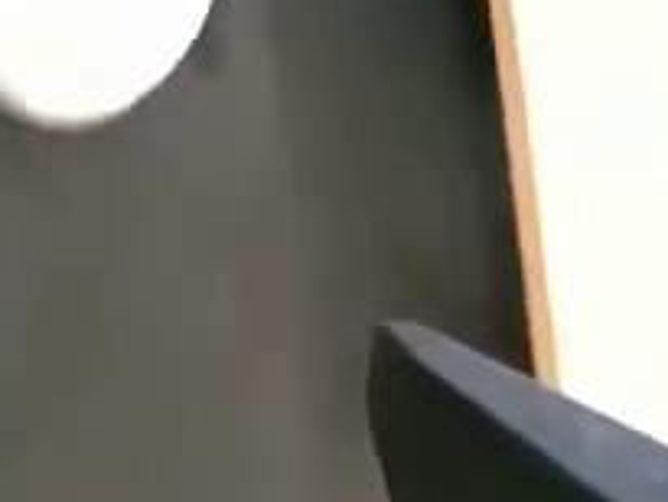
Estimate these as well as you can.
the depth at pixel (265, 386)?
About 32.6 centimeters.

Estimate how far from the lens pixel (206, 304) is.
Its depth is about 32.1 centimeters.

camera to pixel (480, 451) longer than camera to pixel (620, 220)?
no

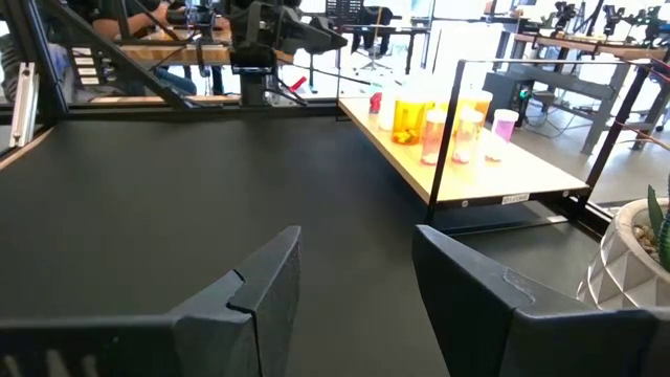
the depth at pixel (508, 183)?
About 37.7 centimeters.

Estimate how far from the lens pixel (82, 94) is.
Its depth is about 65.6 centimeters.

camera to pixel (451, 230) longer than camera to pixel (67, 59)?
no

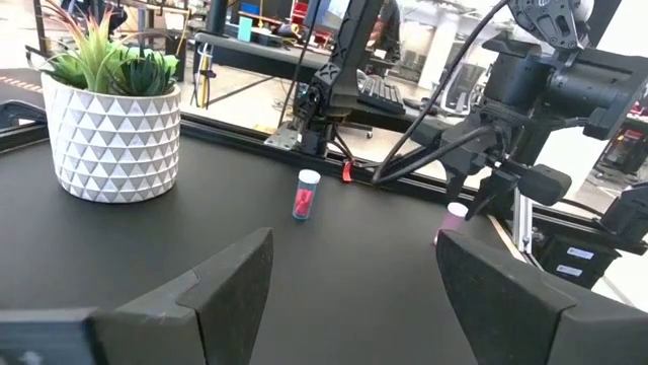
the depth at pixel (300, 151)?
About 60.3 centimeters.

Estimate how far from the lens pixel (541, 232) is.
Its depth is about 59.5 centimeters.

camera to pixel (132, 15) longer than camera to pixel (77, 63)?
yes

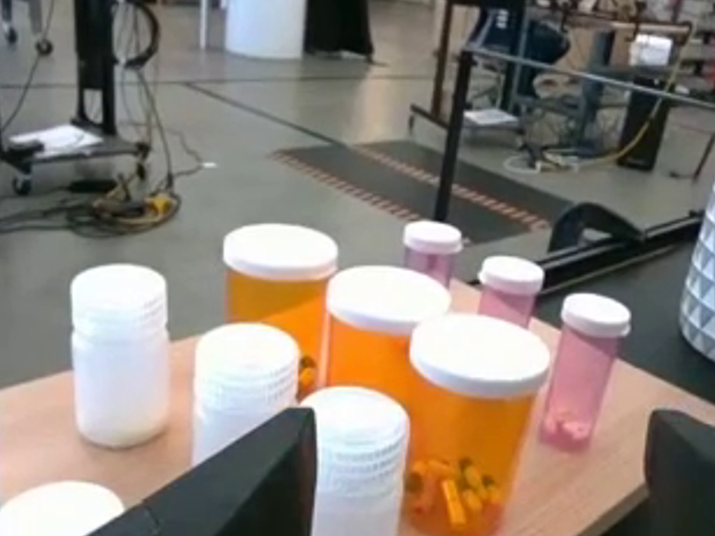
the depth at pixel (625, 250)?
About 54.1 centimeters.

Estimate how far from the lens pixel (466, 446) is.
Its depth is about 24.6 centimeters.

camera to pixel (646, 276) longer than camera to pixel (571, 474)?
yes

